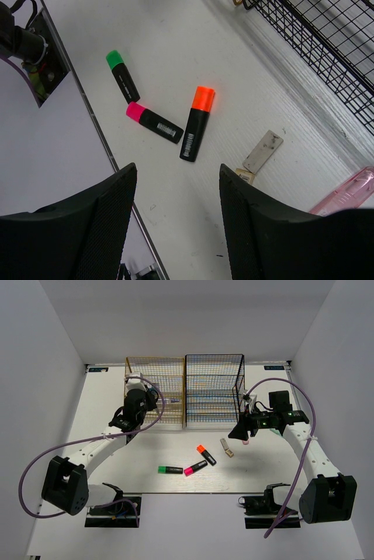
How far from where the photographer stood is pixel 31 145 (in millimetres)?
518

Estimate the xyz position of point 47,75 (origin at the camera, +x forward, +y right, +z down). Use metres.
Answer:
(0.501, -0.308, -0.149)

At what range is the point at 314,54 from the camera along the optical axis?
26.9cm

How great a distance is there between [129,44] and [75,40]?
0.156m

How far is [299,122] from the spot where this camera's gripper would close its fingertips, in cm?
18.9

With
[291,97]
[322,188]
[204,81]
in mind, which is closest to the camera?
[322,188]

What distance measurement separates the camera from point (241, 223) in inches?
3.47

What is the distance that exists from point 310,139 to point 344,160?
4.0cm

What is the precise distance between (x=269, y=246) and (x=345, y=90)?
0.262 meters

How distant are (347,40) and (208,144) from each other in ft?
0.659

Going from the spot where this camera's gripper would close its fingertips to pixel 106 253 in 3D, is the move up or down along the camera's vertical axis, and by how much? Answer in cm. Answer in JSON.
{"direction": "down", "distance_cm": 2.9}

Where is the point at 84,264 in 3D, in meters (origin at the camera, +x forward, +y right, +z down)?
(0.074, -0.034, 0.040)

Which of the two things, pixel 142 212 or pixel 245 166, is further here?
pixel 142 212

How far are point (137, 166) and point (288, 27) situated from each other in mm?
289

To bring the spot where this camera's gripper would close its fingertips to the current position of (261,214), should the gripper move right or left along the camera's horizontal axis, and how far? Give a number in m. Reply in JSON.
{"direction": "right", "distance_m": 0.030}

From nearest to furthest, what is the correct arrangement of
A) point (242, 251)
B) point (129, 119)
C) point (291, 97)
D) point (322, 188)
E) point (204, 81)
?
point (242, 251) < point (322, 188) < point (291, 97) < point (204, 81) < point (129, 119)

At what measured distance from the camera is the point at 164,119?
345mm

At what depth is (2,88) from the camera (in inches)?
23.49

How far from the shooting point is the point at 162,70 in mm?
367

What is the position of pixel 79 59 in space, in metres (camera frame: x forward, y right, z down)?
(0.465, -0.221, -0.173)

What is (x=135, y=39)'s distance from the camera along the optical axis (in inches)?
15.71

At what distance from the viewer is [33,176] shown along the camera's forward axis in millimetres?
504

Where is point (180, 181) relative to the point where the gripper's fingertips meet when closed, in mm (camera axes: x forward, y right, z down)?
(186, -3, 39)

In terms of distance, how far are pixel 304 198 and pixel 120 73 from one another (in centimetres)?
33.4

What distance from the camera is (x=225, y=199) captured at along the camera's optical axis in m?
0.123

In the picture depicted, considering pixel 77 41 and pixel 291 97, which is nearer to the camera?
pixel 291 97

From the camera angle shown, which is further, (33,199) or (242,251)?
(33,199)
